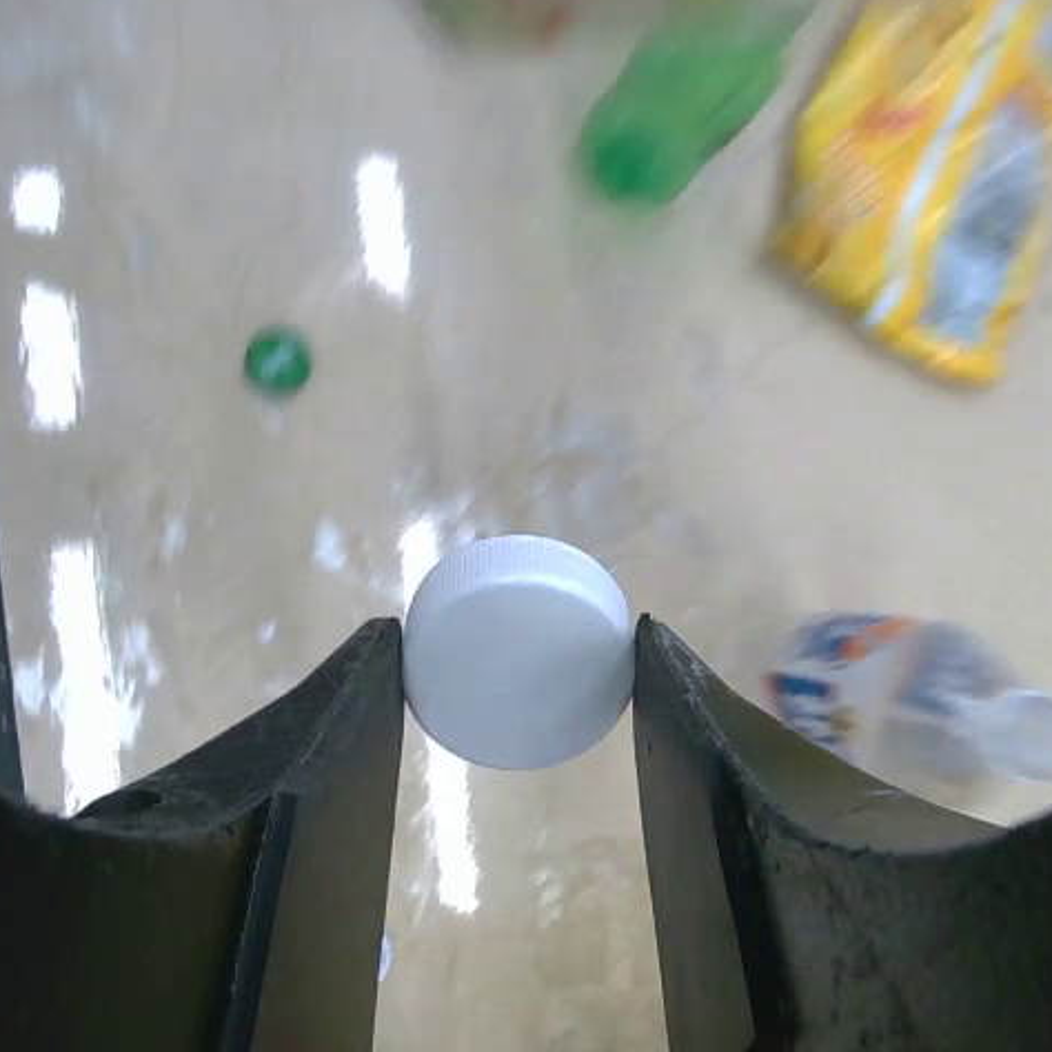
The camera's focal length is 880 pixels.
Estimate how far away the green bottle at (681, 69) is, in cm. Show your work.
Real size ≈ 5.8 cm
Opposite edges: (641, 38), (748, 121)
Apparent size = √((748 − 641)² + (121 − 38)²) = 135 px
Distance = focal length × real size ÷ apparent size = 880 × 5.8 ÷ 135 = 37.8 cm
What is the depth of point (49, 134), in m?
0.390
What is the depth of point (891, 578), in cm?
49.9
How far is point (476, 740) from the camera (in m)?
0.144
